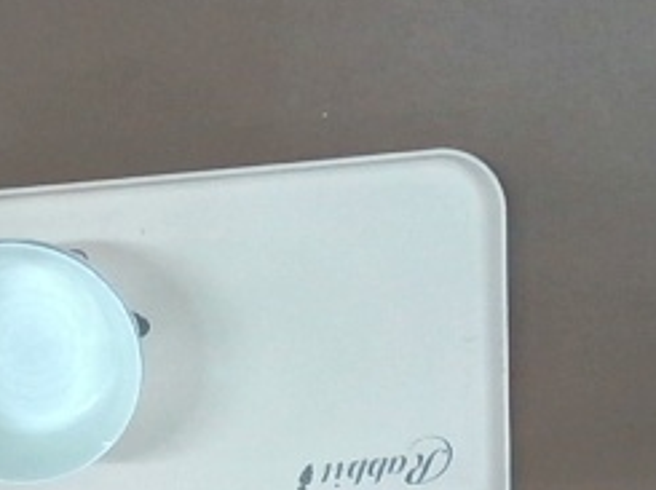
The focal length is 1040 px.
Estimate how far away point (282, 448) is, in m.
0.572
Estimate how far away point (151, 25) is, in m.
0.511
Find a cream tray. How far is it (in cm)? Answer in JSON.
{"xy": [344, 314], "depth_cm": 55.3}
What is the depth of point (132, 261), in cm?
54.2
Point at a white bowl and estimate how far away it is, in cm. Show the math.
Position in the image: (20, 357)
Endpoints: (17, 242), (17, 483)
Size in the image = 483 - 242 = 241 px
Actual size ≈ 12.2 cm
Depth = focal length · actual size / size in the image = 1040 · 12.2 / 241 = 52.6 cm
